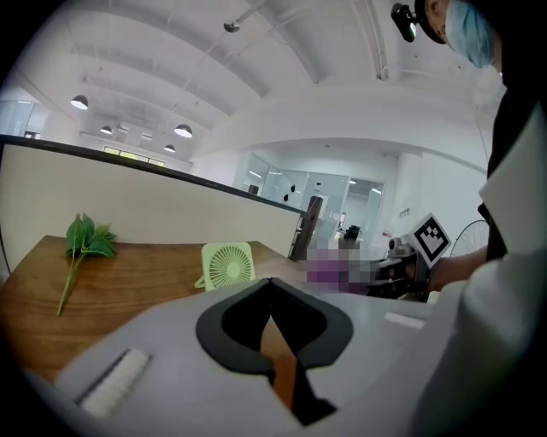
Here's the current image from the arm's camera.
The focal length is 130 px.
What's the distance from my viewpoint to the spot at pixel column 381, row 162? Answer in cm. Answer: 251.1cm, roughly.
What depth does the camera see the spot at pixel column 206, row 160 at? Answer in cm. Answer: Its depth is about 424.9cm.
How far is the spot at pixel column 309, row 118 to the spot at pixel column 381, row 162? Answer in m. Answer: Around 2.249m, point to point.
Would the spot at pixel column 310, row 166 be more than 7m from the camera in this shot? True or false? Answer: False.
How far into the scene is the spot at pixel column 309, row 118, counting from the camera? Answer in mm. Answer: 1846mm or so.
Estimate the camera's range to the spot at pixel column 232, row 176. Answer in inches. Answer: I'd say 127.3in.
